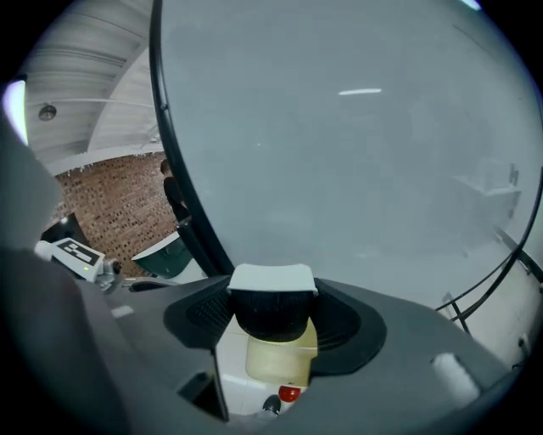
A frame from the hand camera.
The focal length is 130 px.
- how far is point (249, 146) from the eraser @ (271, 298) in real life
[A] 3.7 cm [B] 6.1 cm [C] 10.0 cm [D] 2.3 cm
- C
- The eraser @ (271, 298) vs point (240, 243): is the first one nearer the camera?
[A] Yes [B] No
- A
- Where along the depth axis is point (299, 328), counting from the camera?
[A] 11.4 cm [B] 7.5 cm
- B
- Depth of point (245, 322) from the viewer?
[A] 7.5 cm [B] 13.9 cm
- A
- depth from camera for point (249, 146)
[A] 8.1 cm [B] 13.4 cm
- A
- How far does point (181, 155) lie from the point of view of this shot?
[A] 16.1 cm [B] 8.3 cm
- B
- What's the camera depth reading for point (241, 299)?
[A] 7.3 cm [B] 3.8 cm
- A
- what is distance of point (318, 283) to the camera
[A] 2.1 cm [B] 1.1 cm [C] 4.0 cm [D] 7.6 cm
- D
